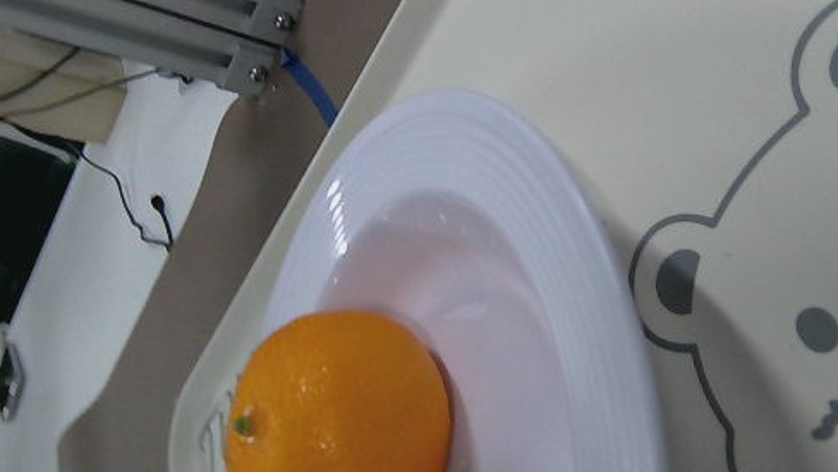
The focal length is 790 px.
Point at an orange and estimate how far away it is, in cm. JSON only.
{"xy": [340, 423], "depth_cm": 19.4}
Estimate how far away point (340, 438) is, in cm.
19.3
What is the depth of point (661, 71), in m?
0.217
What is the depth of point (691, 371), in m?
0.186
